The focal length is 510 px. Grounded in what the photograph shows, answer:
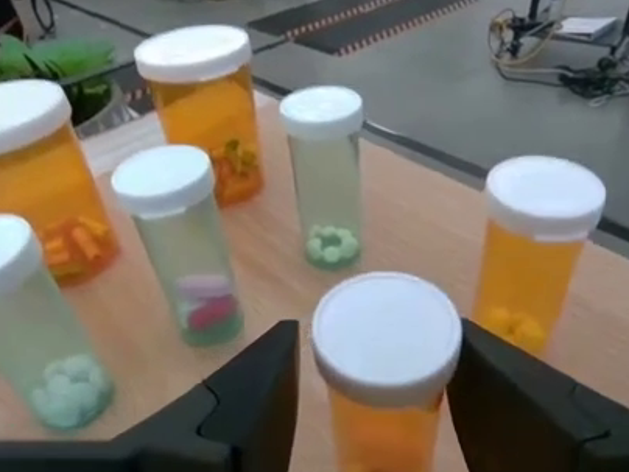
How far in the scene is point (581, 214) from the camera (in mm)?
111

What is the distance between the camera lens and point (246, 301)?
183 millimetres

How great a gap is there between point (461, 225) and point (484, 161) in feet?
6.534

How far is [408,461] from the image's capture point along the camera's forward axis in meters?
0.101

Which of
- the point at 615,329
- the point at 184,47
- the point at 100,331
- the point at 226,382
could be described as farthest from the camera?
the point at 184,47

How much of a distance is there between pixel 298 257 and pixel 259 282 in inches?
0.77

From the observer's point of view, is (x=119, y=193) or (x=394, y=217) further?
(x=394, y=217)

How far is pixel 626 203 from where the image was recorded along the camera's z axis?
1.773 meters

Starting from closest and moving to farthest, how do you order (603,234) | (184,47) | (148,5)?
(184,47)
(603,234)
(148,5)

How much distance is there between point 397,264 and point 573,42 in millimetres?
3163

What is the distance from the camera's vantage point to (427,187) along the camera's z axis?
23.0cm

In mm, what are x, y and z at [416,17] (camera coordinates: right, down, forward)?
(715, -1518, 3548)

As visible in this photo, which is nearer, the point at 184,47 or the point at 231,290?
the point at 231,290

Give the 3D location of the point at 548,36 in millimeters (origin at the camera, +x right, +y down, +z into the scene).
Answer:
(1323, -1122, 2834)

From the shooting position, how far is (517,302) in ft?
0.440

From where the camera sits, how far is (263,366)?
8.0cm

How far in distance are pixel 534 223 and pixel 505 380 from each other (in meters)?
0.050

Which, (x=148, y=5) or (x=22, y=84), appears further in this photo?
(x=148, y=5)

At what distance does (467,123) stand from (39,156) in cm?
235.4

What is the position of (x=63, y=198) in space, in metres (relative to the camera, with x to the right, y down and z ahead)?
(-0.090, -0.013, 0.183)

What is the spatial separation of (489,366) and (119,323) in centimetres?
14.0

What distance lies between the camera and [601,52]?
270.3cm

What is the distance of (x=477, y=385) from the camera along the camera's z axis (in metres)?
0.084
